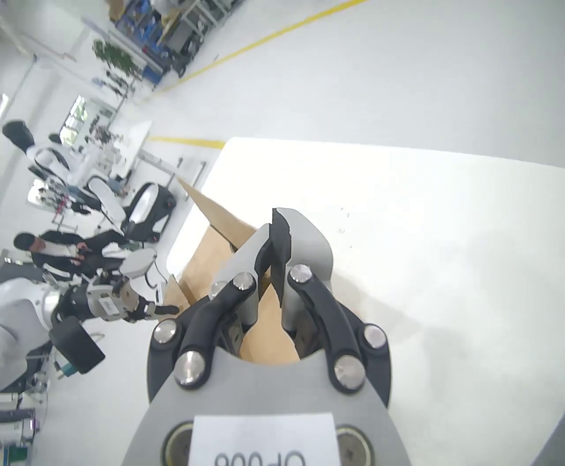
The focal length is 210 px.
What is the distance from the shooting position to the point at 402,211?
1.148 ft

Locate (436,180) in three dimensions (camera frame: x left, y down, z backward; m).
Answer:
(-0.269, -0.077, -0.328)

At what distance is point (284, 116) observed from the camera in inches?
66.84

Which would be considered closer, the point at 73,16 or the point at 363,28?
the point at 363,28

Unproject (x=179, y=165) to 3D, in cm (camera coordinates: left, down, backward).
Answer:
(120.1, -80.4, -273.2)

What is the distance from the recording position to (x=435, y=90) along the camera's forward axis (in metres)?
0.980

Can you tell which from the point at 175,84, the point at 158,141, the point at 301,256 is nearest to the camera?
the point at 301,256

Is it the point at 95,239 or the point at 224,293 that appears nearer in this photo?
the point at 224,293

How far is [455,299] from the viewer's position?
271mm

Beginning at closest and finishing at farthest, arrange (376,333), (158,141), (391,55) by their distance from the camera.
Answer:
(376,333)
(391,55)
(158,141)

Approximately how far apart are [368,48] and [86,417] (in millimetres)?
4433

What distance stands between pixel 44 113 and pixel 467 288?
7.576 metres

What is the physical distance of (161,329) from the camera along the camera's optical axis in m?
0.071

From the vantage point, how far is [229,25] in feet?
11.344

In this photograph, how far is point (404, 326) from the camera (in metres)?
0.302

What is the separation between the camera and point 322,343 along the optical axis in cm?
6.8

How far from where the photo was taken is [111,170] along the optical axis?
6.730 feet

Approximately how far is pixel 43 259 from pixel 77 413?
2.056 m

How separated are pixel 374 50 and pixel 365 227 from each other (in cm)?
157.5

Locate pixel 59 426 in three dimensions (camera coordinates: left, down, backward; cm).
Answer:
(302.3, 283.3, -263.5)

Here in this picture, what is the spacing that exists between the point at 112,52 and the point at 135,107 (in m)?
1.261

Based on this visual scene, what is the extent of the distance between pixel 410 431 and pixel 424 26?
1.862 metres

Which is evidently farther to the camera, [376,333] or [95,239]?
[95,239]
